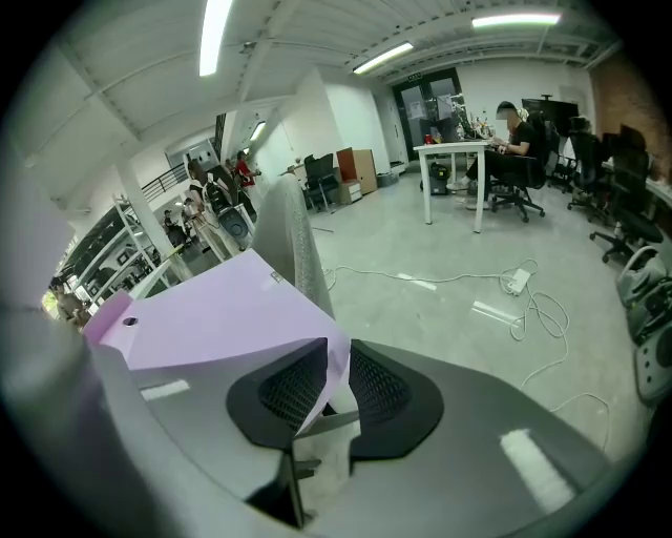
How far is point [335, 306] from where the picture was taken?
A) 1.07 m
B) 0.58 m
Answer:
A
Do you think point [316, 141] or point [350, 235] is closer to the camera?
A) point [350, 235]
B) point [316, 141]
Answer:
A
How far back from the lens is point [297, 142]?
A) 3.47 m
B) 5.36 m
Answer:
A
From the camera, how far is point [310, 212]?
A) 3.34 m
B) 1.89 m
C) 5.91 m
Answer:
A
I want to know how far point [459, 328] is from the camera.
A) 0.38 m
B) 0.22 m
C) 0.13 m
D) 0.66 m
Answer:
D
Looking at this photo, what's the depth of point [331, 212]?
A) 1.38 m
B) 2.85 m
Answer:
B
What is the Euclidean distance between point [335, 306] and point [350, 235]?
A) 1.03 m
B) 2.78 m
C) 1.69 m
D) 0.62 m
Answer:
A
